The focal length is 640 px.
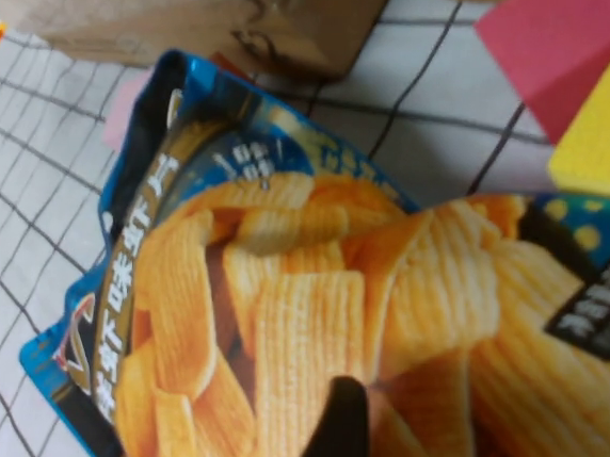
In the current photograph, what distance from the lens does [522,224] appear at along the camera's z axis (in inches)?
5.14

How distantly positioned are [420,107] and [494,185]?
0.158 feet

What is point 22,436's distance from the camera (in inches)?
11.60

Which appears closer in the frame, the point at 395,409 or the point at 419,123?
the point at 395,409

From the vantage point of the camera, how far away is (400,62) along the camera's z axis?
0.241 m

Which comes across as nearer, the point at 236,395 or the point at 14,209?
the point at 236,395

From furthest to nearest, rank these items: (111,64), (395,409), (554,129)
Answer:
(111,64) > (554,129) > (395,409)

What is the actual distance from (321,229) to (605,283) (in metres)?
0.062

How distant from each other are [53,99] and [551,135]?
0.382 m

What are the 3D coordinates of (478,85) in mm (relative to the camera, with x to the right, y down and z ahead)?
(56, -46, 212)

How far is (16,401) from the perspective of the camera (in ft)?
1.016

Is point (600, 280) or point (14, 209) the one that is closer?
point (600, 280)

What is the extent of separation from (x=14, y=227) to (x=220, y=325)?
1.008ft

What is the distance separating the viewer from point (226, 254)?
150 mm

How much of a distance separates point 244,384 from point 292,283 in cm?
2.3

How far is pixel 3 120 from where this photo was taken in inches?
19.75

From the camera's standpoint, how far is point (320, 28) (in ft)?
0.788

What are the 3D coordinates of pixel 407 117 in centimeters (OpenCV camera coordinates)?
(3.6, -3.8, 22.5)

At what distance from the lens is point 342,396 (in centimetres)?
10.5

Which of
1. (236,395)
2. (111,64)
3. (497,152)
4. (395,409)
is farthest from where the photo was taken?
(111,64)

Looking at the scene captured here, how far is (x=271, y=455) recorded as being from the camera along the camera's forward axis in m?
0.123

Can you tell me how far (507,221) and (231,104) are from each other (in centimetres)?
9.8

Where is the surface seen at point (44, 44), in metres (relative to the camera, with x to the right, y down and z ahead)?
(-0.204, -0.144, 0.517)
